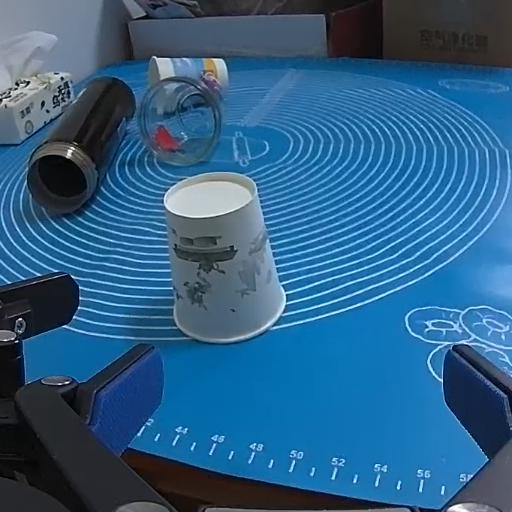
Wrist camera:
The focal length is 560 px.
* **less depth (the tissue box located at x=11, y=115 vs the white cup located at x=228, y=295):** the white cup
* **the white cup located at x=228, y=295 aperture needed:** 0.056 m
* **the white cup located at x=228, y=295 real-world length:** 0.097 m
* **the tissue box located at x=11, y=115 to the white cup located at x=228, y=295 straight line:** 0.446 m
